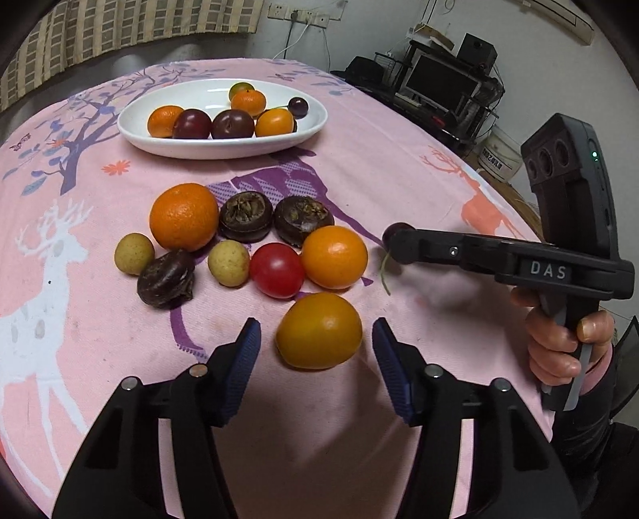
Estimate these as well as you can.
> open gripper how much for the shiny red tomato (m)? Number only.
0.03
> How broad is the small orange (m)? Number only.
0.04
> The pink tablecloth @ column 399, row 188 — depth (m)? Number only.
0.25
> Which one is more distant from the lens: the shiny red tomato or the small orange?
shiny red tomato
